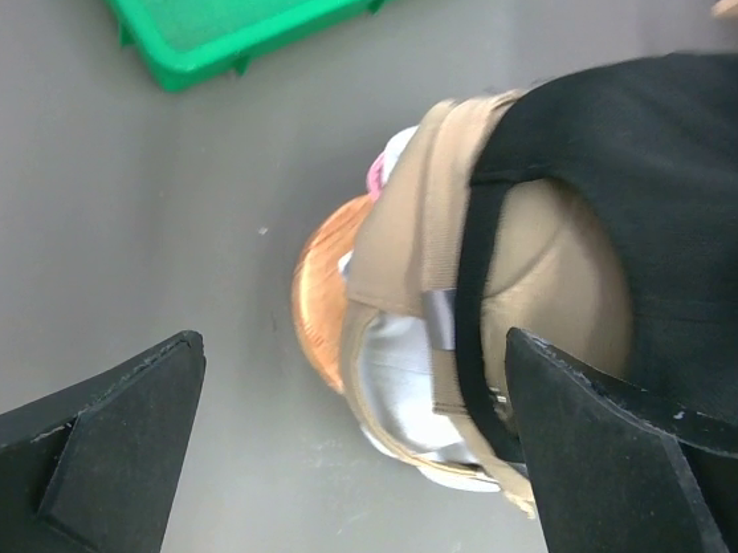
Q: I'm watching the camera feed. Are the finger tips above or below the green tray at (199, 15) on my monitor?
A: Below.
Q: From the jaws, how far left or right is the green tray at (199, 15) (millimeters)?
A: 106 left
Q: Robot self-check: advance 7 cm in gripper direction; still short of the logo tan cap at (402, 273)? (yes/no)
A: No.
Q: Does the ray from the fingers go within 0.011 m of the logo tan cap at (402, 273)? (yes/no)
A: No.
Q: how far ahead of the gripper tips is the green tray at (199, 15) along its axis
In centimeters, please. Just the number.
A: 27.9
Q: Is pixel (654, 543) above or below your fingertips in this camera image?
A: Below.
